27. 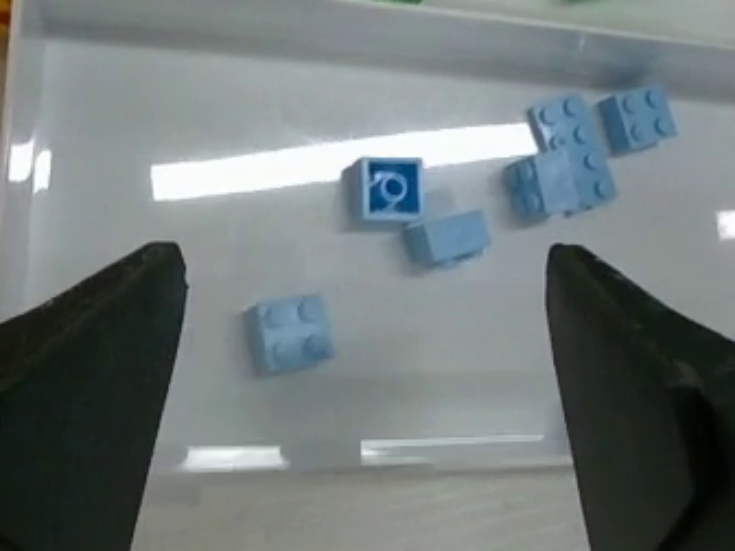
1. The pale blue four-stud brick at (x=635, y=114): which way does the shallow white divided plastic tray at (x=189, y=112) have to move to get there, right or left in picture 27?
right
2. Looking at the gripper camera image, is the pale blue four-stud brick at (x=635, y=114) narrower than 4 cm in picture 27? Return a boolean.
true
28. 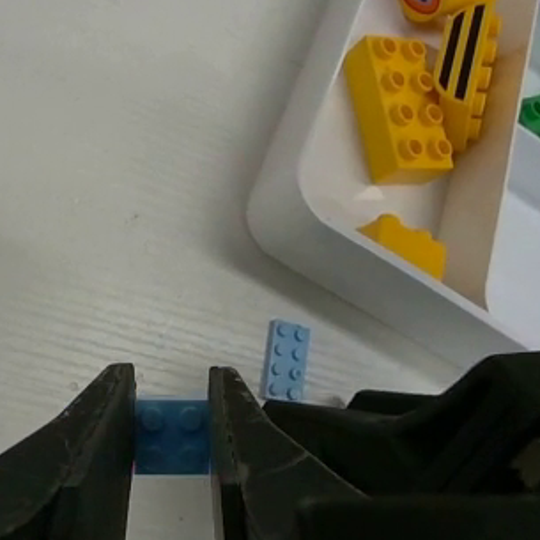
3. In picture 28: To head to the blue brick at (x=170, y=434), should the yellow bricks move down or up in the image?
down
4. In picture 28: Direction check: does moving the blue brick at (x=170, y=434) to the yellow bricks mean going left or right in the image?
right
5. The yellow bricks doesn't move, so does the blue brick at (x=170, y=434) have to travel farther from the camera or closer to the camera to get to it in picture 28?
farther
